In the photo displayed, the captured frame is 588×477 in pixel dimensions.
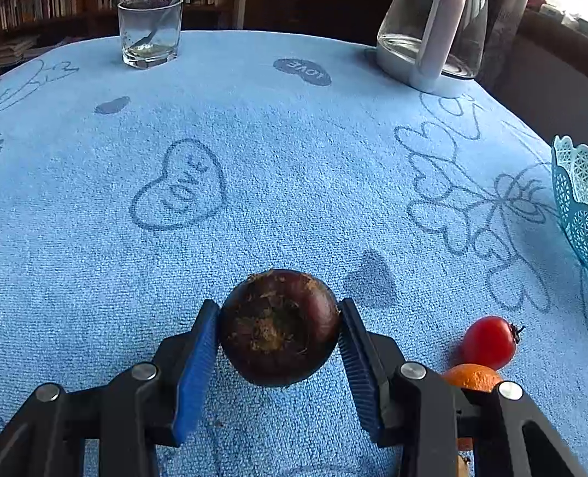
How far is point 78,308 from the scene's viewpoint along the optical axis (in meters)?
0.134

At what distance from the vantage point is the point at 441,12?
10.74 inches

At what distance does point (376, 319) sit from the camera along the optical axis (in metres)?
0.162

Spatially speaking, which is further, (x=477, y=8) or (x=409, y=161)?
(x=477, y=8)

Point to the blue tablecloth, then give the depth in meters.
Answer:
(227, 124), 0.249 meters

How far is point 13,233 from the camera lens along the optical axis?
14.6cm

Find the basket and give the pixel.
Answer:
(577, 184)

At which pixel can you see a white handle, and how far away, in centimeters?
(435, 25), 28.6 centimeters

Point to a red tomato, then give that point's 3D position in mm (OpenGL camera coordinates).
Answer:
(491,342), at (96, -52, -138)

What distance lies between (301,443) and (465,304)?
121 mm

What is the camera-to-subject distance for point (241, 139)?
0.238 metres

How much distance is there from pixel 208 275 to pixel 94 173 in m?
0.111

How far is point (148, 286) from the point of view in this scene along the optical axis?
5.91 inches

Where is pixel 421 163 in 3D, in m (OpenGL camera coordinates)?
(0.105, 0.061, -0.259)

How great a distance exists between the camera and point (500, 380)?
4.57 inches

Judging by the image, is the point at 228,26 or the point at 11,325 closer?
the point at 11,325

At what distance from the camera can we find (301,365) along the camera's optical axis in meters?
0.105

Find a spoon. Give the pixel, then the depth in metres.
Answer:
(149, 31), 0.291 metres

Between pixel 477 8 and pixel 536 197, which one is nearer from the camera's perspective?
pixel 536 197

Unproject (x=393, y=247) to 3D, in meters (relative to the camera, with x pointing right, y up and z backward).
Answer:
(0.060, -0.006, -0.196)

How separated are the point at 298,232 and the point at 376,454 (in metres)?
0.124

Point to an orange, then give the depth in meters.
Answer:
[473, 377], 0.116 meters

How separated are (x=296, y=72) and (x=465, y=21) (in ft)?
0.805
